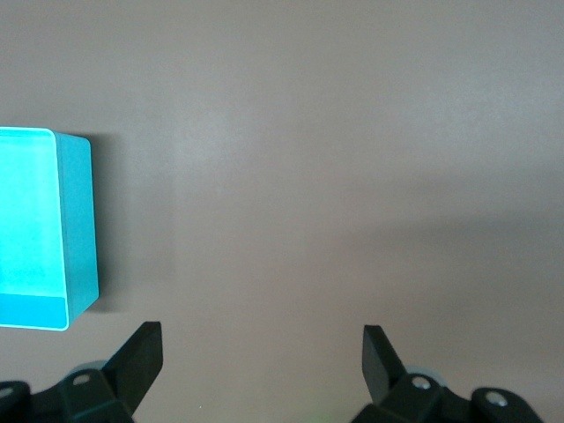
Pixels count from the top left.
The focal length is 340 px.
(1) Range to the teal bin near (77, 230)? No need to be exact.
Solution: 57 cm
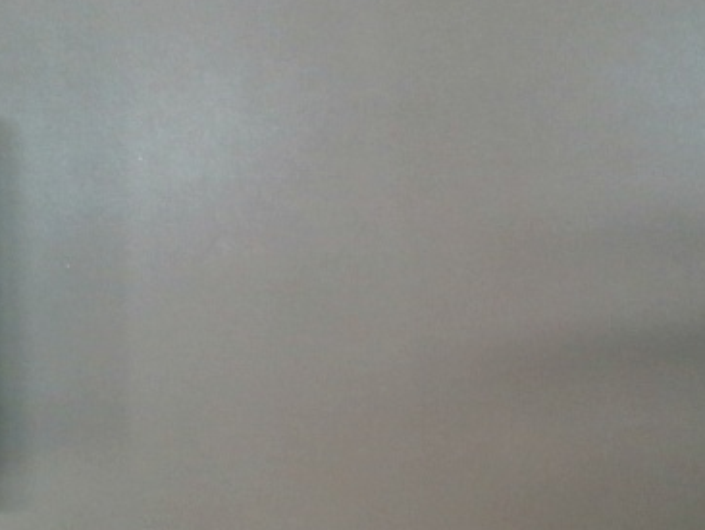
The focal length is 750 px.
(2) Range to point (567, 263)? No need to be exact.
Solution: 58 cm
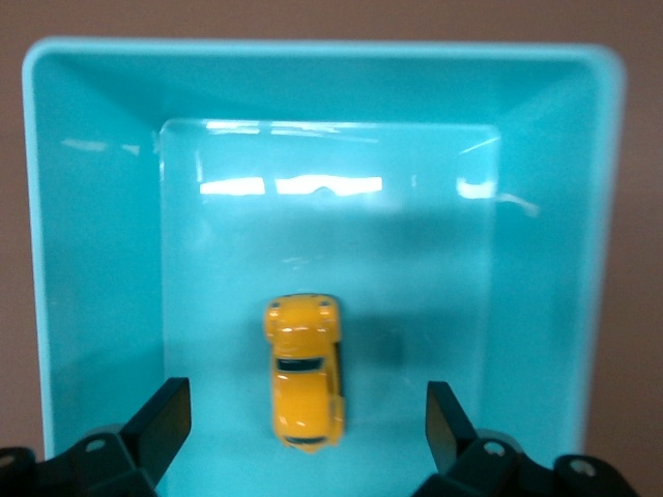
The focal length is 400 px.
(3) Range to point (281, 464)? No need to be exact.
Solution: 29 cm
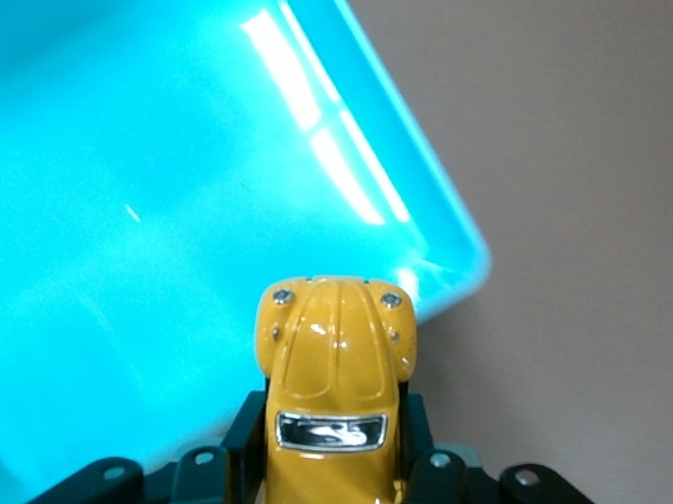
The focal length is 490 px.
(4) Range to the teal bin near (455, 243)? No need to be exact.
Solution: 22 cm
